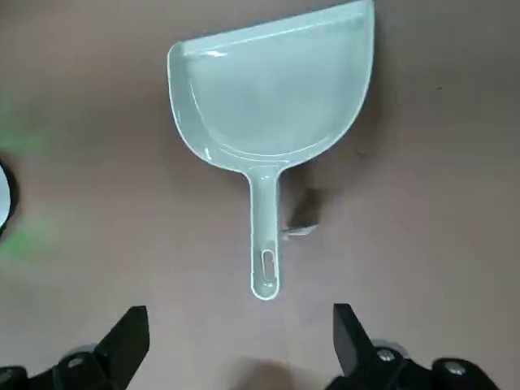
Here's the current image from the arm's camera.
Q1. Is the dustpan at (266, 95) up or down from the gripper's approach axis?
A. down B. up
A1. B

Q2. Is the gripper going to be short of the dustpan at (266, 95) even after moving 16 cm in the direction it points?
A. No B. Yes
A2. B

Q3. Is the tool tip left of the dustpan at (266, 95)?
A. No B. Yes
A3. B

